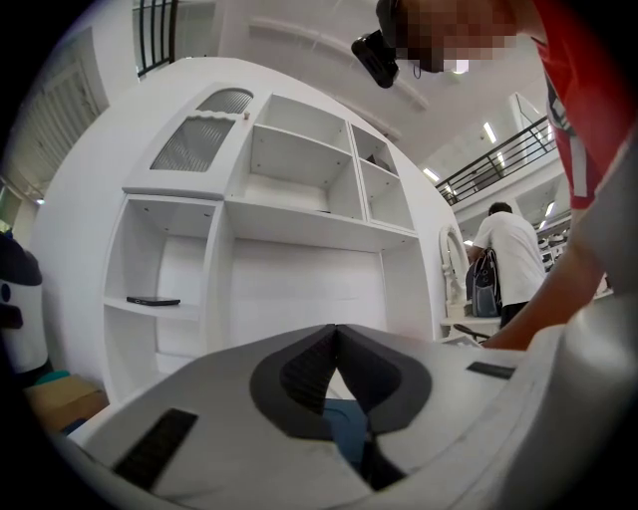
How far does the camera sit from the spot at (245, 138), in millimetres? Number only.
339
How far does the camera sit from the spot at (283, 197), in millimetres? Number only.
616
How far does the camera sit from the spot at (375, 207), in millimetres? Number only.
798
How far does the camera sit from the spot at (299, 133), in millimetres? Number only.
678
